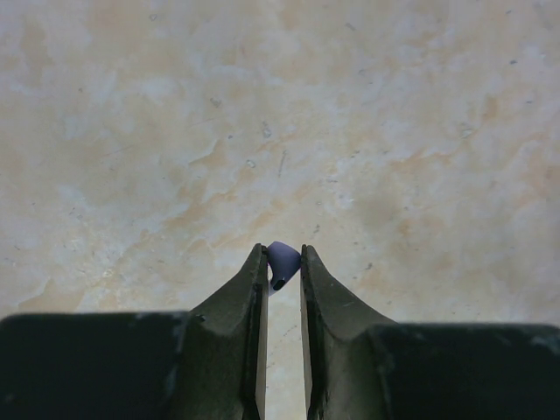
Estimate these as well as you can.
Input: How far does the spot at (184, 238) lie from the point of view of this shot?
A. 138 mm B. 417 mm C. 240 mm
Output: C
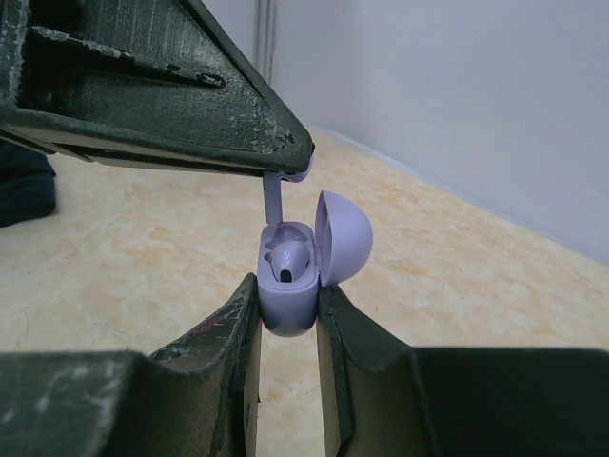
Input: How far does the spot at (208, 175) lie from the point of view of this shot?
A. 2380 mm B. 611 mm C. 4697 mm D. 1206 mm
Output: B
